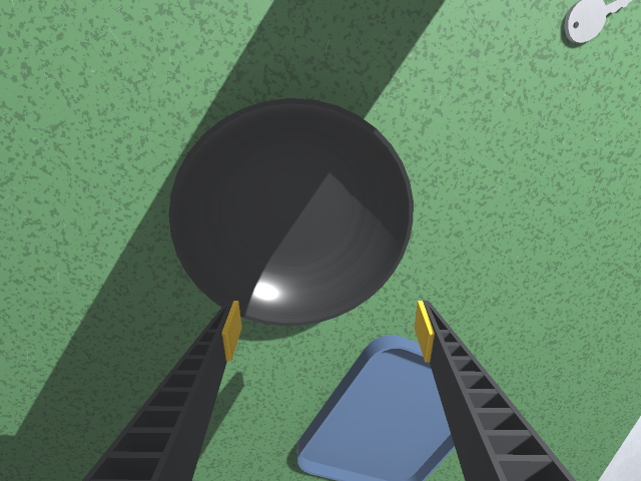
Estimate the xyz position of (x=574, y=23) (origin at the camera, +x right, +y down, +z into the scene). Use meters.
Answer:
(0.170, -0.145, 0.255)

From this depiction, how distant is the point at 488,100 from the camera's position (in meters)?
0.269

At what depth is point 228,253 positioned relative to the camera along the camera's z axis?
0.924ft

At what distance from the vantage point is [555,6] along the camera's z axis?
9.81 inches

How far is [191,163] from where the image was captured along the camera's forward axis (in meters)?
0.231

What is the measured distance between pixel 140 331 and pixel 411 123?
267 mm

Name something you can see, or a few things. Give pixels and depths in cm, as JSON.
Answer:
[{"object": "bowl", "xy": [291, 211], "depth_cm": 28.1}, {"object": "key", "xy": [589, 18], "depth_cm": 25.1}, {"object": "tray", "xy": [380, 419], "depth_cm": 38.8}]

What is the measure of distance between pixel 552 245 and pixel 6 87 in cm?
41.3

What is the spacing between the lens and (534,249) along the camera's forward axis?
0.328 metres

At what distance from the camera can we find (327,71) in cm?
24.8

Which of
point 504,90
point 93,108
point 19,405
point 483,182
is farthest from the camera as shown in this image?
point 19,405

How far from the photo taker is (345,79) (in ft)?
0.826

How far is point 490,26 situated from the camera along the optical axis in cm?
24.9

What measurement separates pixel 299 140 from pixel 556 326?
0.306m

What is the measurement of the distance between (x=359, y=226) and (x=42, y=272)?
23.7 cm

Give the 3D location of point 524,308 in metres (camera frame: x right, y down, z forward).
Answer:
(0.190, 0.063, 0.354)

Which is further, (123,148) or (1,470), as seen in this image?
(1,470)

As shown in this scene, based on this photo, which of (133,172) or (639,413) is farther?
(639,413)
